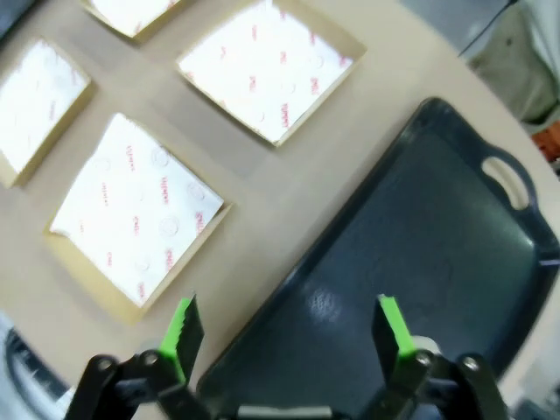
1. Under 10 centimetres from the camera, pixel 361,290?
no
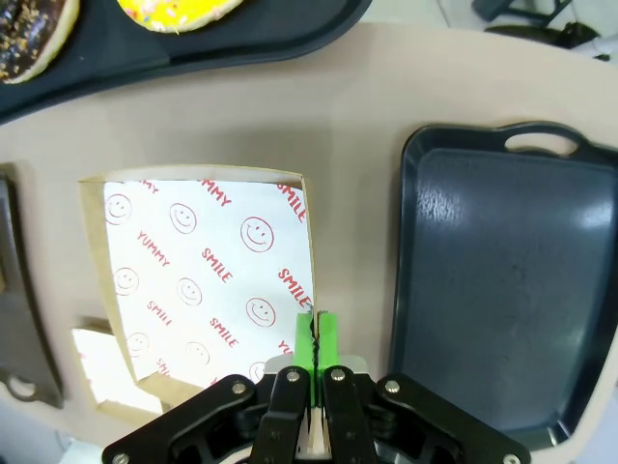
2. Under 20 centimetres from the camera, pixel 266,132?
no
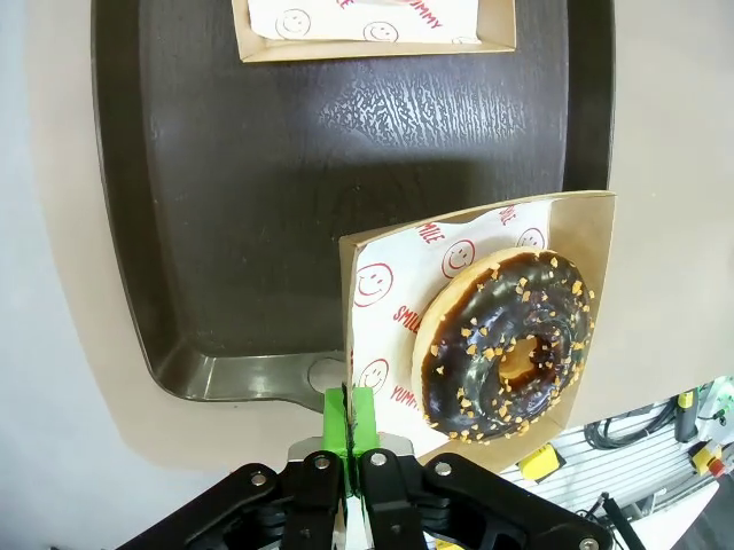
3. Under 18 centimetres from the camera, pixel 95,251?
no
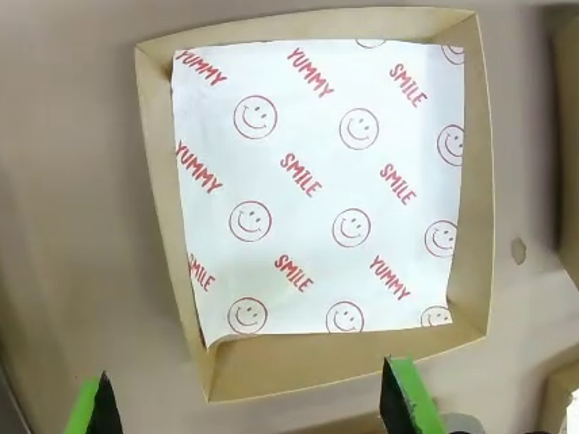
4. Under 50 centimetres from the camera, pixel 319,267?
yes
